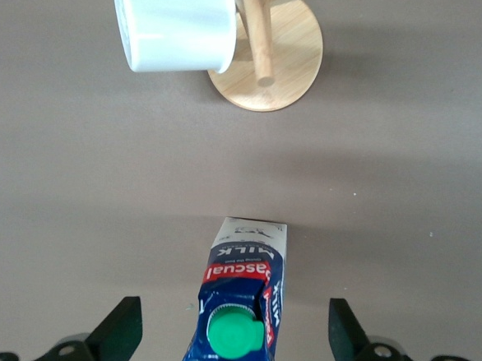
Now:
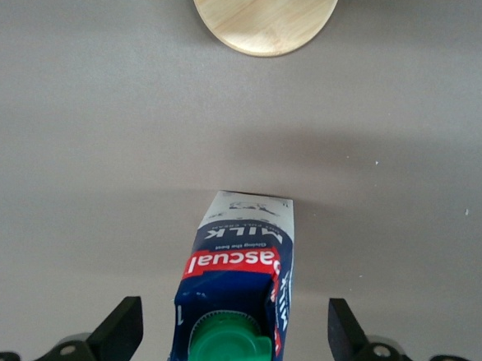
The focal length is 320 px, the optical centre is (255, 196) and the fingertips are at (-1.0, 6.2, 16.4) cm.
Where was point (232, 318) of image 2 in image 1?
[237, 309]
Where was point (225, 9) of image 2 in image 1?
[232, 77]
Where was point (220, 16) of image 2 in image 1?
[227, 82]
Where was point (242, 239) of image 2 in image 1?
[244, 256]
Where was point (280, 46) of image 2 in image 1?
[275, 104]
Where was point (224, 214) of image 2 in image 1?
[231, 237]
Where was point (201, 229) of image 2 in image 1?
[214, 248]
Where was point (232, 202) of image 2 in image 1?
[237, 227]
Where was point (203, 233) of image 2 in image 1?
[215, 251]
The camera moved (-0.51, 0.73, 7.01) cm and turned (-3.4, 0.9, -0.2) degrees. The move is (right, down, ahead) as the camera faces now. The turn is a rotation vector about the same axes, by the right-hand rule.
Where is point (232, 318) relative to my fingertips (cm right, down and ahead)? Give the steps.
In image 1: (237, 309)
Lens distortion: small
Without the rotation = (237, 309) rotated by (3.4, -0.9, 0.2) degrees = (232, 288)
Shift in y = 288 - 318 = -30 px
Pixels from centre = 288 - 196 = 92 px
Depth = (focal length * move down - pixels from centre * move ahead) / shift = (320 * 0.73 - 92 * 7.01) / (-30) = (233.6 - 644.92) / (-30) = -411.32 / (-30) = 13.7 cm
Right of the camera = (x - centre x) * depth / focal length = (232 - 255) * 13.7 / 320 = -1.0 cm
Down from the camera = (y - centre y) * depth / focal length = (318 - 196) * 13.7 / 320 = 5.2 cm
Offset = (right, down, depth) - fingertips = (-1.0, 5.2, 13.7) - (-1.0, 6.2, 16.4) = (0.0, -1.0, -2.7) cm
Between the fingers? maybe
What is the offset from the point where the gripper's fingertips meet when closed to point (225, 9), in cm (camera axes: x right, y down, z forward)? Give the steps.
In image 1: (232, 77)
Lens distortion: small
Without the rotation = (232, 77) rotated by (3.4, -0.9, 0.2) degrees = (227, 55)
Shift in y = 55 - 9 = 46 px
Pixels from centre = 55 - 196 = -141 px
Depth = (focal length * move down - pixels from centre * move ahead) / shift = (320 * 0.73 - (-141) * 7.01) / 46 = (233.6 - (-988.41)) / 46 = 1222.01 / 46 = 26.6 cm
Right of the camera: about -2.5 cm
Down from the camera: about -15.8 cm
Offset = (right, down, depth) - fingertips = (-2.5, -15.8, 26.6) - (-1.0, 6.2, 16.4) = (-1.5, -22.0, 10.2) cm
Between the fingers? no
